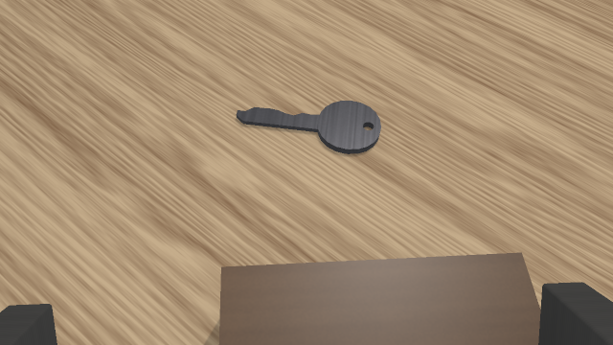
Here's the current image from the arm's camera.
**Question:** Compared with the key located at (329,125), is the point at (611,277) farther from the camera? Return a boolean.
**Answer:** false

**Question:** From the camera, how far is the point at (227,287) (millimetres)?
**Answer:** ~133 mm

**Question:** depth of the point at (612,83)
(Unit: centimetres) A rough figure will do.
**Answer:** ~21 cm

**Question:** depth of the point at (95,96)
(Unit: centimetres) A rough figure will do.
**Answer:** ~20 cm

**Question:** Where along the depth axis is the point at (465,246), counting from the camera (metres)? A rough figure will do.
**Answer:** ~0.17 m

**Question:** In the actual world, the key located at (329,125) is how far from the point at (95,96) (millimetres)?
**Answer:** ~90 mm

